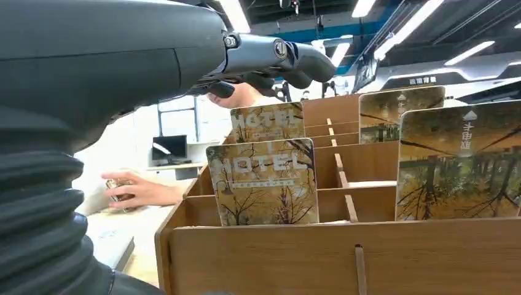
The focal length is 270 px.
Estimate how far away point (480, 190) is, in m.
0.109
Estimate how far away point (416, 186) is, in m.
0.113
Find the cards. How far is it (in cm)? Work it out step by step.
Position in the image: (265, 182)
Opposite edges: (213, 187), (315, 180)
Size in pixels = sqrt((315 - 213)^2 + (187 - 180)^2) = 102 px
Physical size ≈ 5.0 cm
Distance = focal length * physical size / size in pixels = 270 * 5.0 / 102 = 13.2 cm
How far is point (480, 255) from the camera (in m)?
0.102
